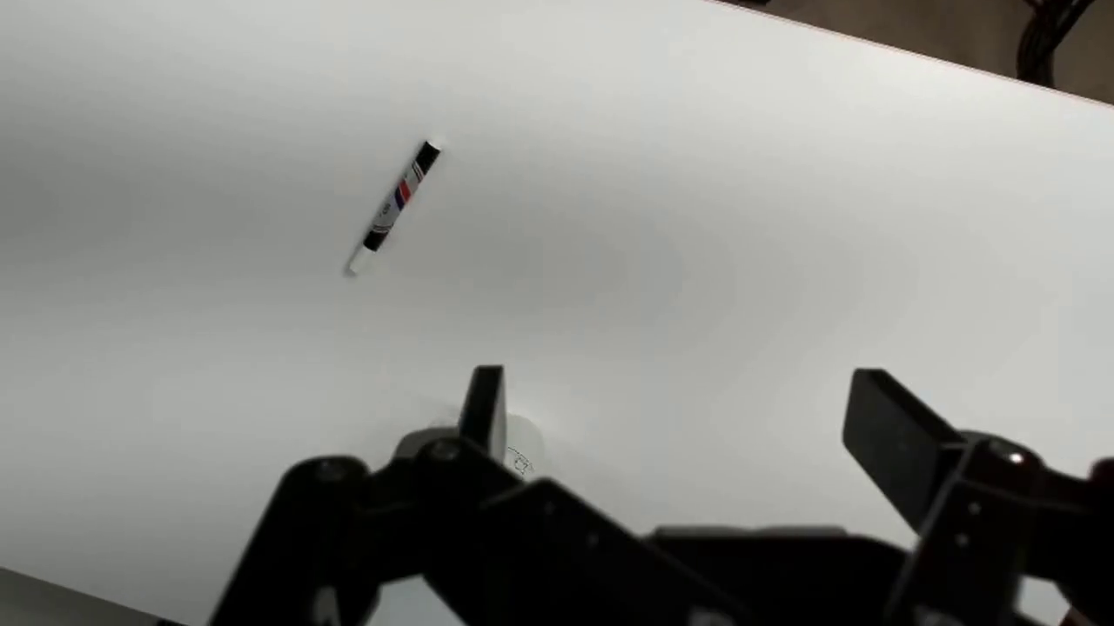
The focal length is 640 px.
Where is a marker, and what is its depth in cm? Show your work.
Location: (400, 196)
Opposite edges: (351, 271), (432, 145)
Size in the image = sqrt((432 - 351)^2 + (271 - 145)^2) = 150 px
True size: about 14.4 cm
Depth = focal length * true size / size in the image = 640 * 14.4 / 150 = 61.4 cm
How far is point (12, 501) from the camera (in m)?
0.733
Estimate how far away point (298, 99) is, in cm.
57.1
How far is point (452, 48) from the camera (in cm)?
54.4
